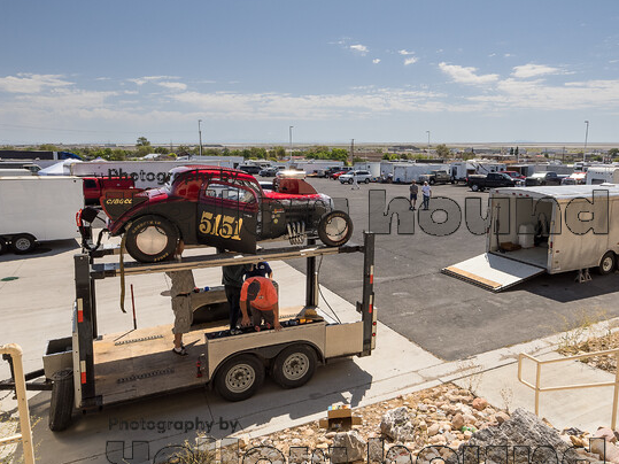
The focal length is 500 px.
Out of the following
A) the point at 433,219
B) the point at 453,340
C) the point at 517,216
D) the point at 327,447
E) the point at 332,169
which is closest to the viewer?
the point at 327,447

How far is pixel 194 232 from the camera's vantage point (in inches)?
285

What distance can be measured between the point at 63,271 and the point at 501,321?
13.1 meters

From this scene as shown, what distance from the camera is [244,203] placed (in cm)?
739

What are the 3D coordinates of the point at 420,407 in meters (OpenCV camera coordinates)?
(1.65, 2.58, 7.20)

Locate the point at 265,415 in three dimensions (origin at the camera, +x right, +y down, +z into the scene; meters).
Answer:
(-0.61, 2.66, 7.32)

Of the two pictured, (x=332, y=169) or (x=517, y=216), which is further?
(x=332, y=169)

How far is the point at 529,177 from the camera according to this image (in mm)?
43244

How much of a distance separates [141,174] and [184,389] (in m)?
27.0

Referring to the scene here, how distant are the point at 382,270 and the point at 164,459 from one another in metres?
10.4

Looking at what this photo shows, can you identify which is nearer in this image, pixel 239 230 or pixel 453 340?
pixel 239 230

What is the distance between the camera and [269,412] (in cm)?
738

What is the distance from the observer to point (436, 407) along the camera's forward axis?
23.7 feet

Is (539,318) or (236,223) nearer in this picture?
(236,223)

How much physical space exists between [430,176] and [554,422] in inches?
1681

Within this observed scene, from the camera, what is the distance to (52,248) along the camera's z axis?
790 inches

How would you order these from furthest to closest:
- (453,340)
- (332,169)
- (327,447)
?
(332,169)
(453,340)
(327,447)

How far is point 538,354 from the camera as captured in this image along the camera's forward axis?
29.7 feet

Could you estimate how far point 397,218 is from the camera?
25974 millimetres

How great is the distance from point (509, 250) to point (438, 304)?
5.13m

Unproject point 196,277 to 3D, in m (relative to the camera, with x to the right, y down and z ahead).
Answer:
(-3.35, 1.38, 15.51)

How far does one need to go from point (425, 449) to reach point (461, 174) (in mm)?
45294

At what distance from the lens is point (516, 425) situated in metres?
5.52
